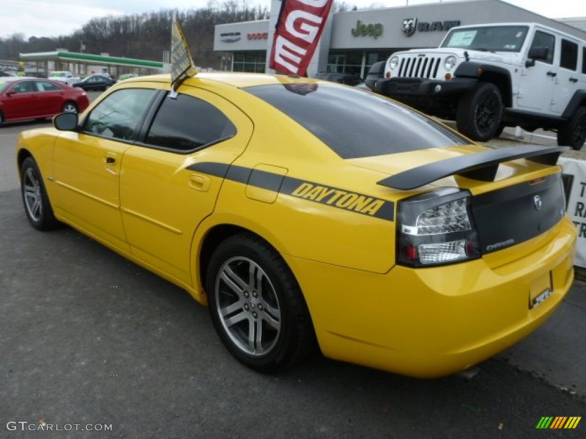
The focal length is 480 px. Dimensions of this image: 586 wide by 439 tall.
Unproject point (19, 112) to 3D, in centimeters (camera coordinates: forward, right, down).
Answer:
(1432, -815, -317)

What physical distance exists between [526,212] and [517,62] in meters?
6.61

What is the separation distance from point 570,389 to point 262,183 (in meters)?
2.00

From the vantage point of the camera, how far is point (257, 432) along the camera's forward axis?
2180 millimetres

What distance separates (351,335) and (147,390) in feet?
3.57

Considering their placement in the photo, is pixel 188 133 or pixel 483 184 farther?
pixel 188 133

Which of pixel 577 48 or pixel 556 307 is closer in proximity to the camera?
pixel 556 307

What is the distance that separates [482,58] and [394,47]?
26.6 m

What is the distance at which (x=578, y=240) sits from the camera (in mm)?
4308

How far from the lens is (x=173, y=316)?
320 cm

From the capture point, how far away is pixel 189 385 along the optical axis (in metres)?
2.49

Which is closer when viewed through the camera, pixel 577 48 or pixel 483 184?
pixel 483 184

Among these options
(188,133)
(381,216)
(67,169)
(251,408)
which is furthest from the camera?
(67,169)

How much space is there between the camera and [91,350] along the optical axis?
2.75 metres

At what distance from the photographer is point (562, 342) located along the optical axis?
10.2 ft

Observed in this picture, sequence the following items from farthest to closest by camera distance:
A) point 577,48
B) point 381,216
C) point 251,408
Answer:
1. point 577,48
2. point 251,408
3. point 381,216

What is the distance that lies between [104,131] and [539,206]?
3.01 meters

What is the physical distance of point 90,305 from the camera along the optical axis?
3.28m

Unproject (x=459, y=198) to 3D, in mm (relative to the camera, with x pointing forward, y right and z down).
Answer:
(1996, 691, -87)

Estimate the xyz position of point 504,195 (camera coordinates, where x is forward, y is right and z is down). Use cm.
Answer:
(217, 96, -11)

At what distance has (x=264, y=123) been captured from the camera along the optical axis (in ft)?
8.55

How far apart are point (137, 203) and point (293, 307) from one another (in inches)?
55.5

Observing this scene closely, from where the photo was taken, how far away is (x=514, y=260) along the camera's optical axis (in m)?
2.17
